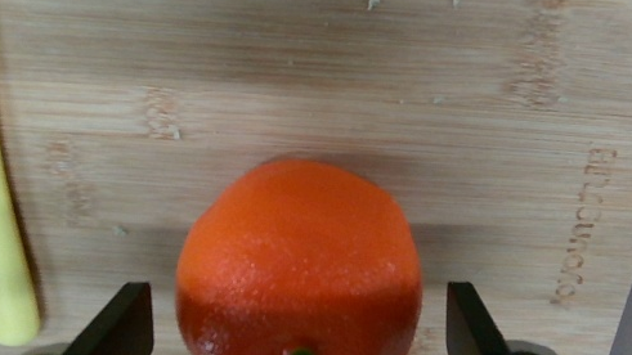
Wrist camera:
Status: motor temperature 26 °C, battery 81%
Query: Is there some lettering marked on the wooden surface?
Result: yes
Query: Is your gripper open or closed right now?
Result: open
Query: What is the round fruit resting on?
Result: a wooden board
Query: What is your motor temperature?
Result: 26 °C
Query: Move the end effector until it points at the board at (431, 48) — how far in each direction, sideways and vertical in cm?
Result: right by 4.2, up by 8.0
